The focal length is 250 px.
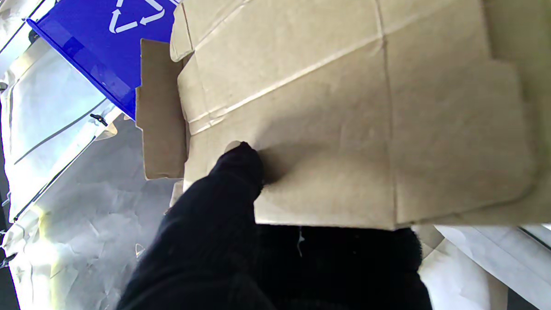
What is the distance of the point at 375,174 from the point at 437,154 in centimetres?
1.9

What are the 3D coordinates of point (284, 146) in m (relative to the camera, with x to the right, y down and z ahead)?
(0.004, -0.004, 0.114)

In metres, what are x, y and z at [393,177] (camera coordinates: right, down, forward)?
(0.039, 0.008, 0.084)

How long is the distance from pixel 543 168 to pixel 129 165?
111.2cm

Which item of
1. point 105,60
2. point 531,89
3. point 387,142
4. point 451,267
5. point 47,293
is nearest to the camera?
point 531,89

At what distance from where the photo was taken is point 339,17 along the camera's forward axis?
94mm

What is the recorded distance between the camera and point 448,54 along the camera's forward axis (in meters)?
0.074

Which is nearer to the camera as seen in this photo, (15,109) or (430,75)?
(430,75)

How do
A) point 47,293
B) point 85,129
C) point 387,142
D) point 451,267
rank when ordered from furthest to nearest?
1. point 85,129
2. point 47,293
3. point 451,267
4. point 387,142

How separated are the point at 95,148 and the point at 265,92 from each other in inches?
50.05

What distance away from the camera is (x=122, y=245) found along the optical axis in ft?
2.695

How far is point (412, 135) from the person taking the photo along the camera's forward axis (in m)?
0.080

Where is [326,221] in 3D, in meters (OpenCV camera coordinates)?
(0.021, 0.027, 0.101)

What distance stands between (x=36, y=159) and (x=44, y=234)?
501 millimetres

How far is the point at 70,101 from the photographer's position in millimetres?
1398

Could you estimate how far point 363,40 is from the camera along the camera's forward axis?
0.291 feet

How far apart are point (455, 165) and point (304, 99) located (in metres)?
0.058

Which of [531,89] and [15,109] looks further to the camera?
[15,109]

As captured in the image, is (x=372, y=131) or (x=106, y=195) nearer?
(x=372, y=131)

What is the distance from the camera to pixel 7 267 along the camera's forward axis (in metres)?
0.969

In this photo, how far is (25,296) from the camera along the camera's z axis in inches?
33.47

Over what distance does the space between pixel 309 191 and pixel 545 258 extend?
2.410ft

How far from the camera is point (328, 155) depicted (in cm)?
10.0
